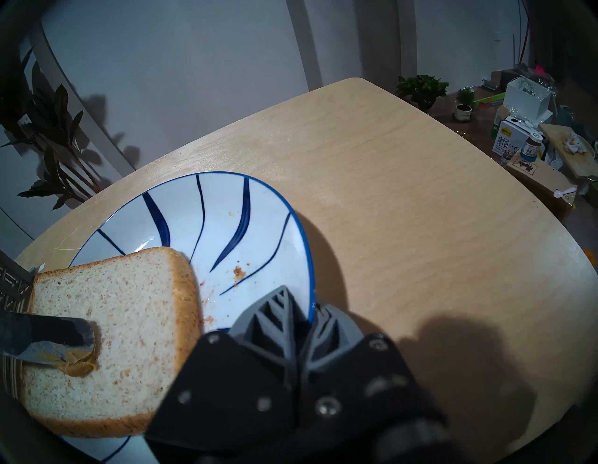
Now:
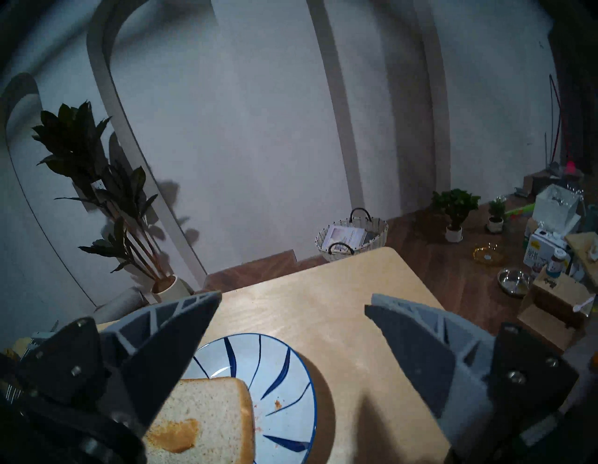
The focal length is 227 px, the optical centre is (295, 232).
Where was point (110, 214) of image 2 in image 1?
[40, 148]
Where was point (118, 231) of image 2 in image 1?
[50, 164]
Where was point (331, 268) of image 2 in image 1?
[277, 109]
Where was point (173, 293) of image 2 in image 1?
hidden
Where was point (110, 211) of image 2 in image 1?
[39, 145]
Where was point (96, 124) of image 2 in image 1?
[21, 60]
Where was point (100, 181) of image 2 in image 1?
[26, 115]
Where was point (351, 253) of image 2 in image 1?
hidden
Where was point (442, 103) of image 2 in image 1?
out of view
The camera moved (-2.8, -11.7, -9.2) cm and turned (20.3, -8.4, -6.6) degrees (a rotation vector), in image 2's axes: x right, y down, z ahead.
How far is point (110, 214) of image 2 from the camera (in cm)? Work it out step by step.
Match in image 1: (40, 148)
Lens distortion: too large to triangulate
Depth ≈ 129.2 cm
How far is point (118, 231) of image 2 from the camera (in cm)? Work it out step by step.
Match in image 1: (50, 164)
Lens distortion: too large to triangulate
Depth ≈ 121.4 cm
